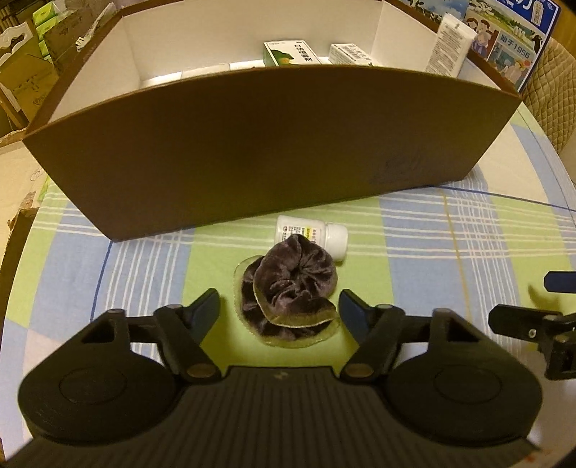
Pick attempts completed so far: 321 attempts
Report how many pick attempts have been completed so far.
So far, 321 attempts have been completed.
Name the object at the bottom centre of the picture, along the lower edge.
Black robot gripper
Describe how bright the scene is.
Brightly lit
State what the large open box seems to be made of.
The large open box seems to be made of cardboard.
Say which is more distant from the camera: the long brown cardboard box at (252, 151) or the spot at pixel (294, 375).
The long brown cardboard box at (252, 151) is the more distant one.
